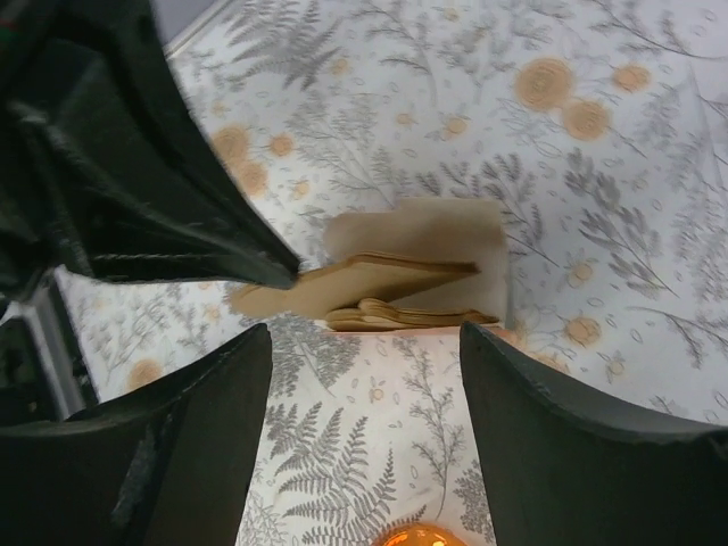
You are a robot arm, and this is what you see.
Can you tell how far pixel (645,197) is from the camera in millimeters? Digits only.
285
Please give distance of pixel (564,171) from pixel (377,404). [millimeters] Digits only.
210
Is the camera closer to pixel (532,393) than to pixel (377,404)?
yes
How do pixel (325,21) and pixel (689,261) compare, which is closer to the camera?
pixel (689,261)
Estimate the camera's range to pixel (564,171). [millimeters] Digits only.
303
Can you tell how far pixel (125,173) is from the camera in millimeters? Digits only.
118
